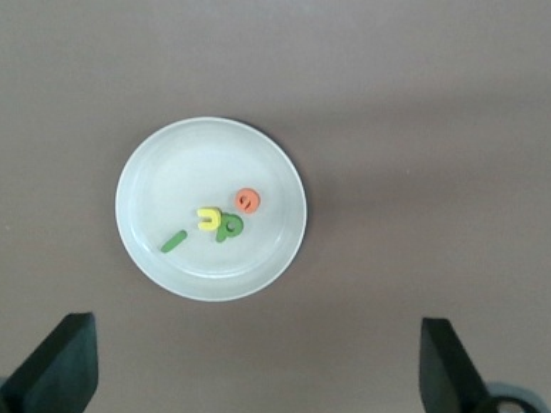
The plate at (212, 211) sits 42.5 cm from the gripper's fingertips.
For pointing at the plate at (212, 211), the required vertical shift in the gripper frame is down.
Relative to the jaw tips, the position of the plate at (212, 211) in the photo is higher.
